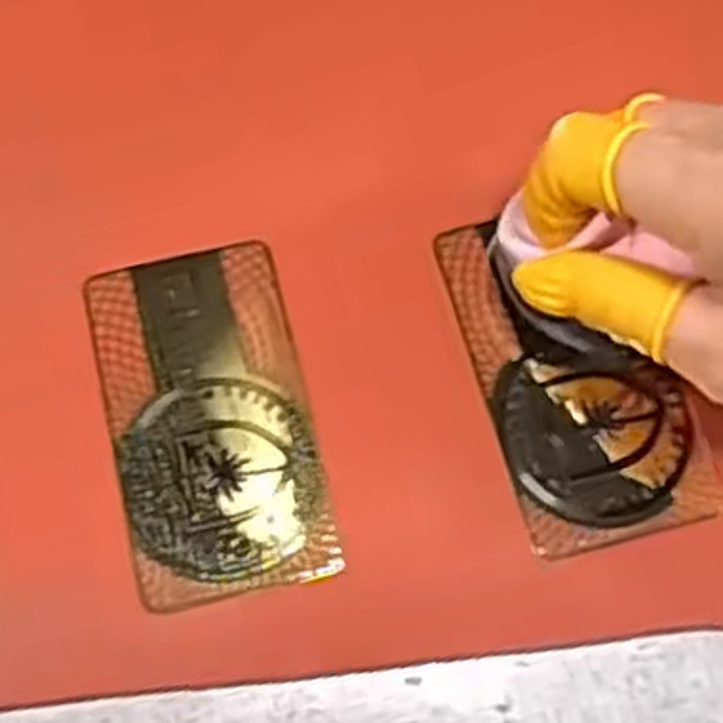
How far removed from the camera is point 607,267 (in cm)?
28.3

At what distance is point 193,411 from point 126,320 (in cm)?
3.0

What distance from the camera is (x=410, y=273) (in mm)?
312

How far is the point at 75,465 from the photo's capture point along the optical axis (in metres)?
0.292

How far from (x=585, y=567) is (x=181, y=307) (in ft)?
0.382

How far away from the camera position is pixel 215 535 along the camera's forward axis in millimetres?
291

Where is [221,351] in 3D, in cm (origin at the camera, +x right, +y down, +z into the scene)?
(-3.5, -0.3, 30.4)

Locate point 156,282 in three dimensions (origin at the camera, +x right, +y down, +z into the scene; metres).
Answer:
(-0.053, -0.020, 0.308)

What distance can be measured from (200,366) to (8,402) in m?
0.048

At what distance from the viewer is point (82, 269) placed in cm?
30.8

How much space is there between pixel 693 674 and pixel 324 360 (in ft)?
0.371

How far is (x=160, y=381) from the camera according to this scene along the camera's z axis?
0.986 ft

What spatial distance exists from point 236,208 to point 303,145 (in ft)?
0.089

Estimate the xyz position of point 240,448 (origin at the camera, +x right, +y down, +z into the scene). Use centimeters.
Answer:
(-3.0, 2.1, 29.7)

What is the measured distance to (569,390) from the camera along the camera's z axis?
30.7 centimetres

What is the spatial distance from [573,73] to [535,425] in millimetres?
108

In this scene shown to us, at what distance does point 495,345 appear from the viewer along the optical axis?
1.012 feet

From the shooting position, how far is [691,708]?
295mm
